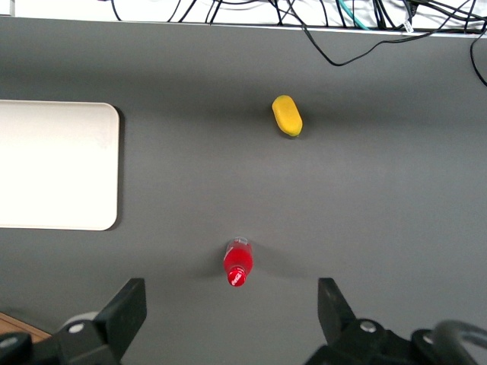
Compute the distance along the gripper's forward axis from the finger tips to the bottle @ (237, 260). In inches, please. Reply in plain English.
Along where the gripper points, the separation between its tips and the bottle @ (237, 260) is 12.3 in.

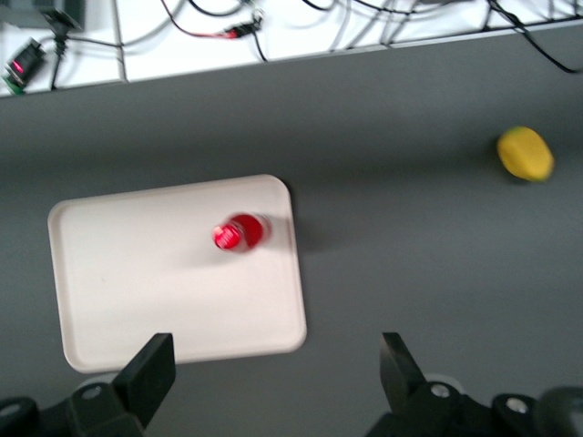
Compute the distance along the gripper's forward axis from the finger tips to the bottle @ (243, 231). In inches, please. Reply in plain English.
Along where the gripper points, the separation between its tips and the bottle @ (243, 231) is 9.2 in.

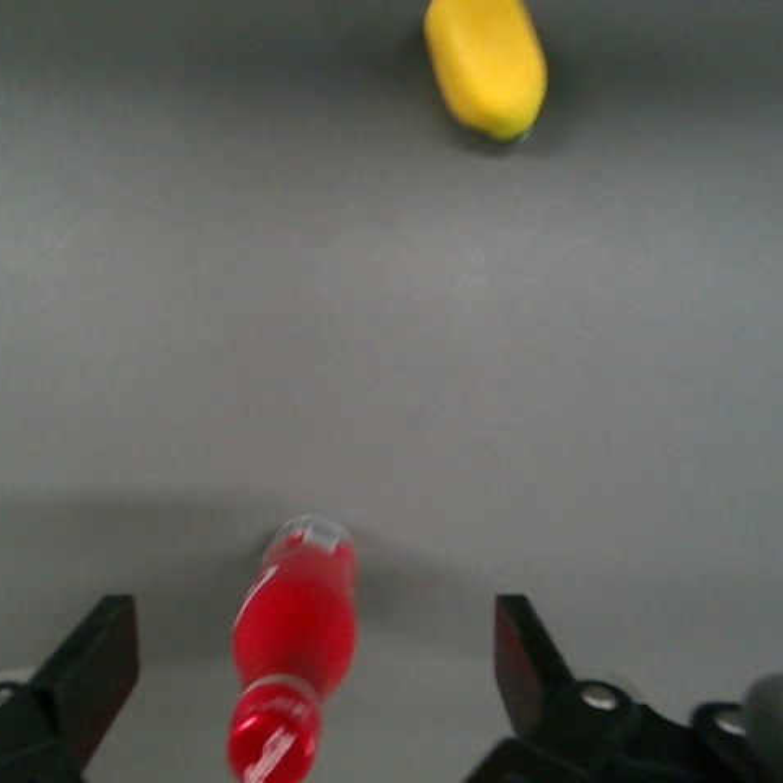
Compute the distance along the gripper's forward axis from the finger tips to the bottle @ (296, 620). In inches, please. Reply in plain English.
Along where the gripper points, the separation between its tips and the bottle @ (296, 620) is 3.2 in.

